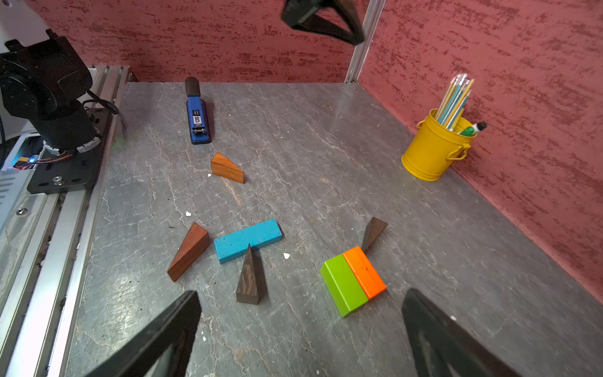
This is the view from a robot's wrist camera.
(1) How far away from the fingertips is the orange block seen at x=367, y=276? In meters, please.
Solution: 0.209
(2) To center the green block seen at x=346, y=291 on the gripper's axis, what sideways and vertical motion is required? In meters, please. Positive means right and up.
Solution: [0.057, -0.136]
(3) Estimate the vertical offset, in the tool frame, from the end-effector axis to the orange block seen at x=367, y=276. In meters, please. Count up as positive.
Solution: -0.134
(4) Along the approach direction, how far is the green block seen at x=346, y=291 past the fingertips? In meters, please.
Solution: 0.115
